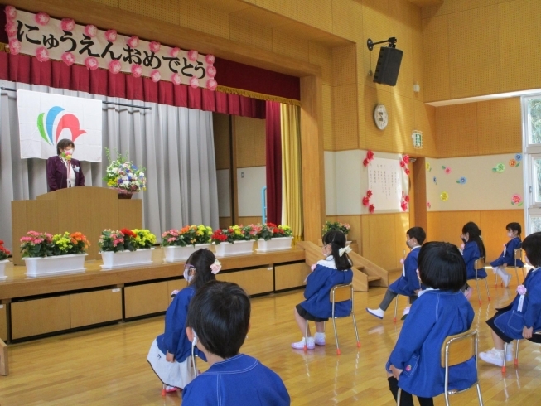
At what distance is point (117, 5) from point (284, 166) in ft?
14.0

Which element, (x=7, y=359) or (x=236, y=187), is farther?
(x=236, y=187)

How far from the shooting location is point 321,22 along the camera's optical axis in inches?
356

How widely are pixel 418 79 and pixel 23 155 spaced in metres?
7.27

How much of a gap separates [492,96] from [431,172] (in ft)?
6.17

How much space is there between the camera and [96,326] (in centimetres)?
646

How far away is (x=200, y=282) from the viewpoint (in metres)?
3.61

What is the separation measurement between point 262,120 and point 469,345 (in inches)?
377

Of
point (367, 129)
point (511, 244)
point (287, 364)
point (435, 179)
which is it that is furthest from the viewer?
point (435, 179)

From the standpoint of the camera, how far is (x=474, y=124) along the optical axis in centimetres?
1193

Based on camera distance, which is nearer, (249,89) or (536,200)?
(249,89)

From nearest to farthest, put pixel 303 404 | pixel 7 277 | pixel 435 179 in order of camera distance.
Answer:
1. pixel 303 404
2. pixel 7 277
3. pixel 435 179

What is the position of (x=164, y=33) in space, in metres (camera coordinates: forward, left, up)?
(7.33, 1.29, 2.06)

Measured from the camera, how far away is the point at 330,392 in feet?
13.2

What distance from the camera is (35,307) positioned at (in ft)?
19.2

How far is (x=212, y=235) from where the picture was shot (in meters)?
7.96

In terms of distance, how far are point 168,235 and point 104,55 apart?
2252 millimetres

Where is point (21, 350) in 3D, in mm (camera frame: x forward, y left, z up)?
(5500, 2264, -1340)

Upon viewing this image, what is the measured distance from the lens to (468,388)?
9.35 feet

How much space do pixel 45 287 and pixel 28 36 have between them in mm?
2581

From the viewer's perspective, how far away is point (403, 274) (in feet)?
19.4

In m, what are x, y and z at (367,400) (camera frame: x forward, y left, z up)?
(3.82, -0.61, -1.25)

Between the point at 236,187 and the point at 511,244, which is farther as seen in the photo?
the point at 236,187
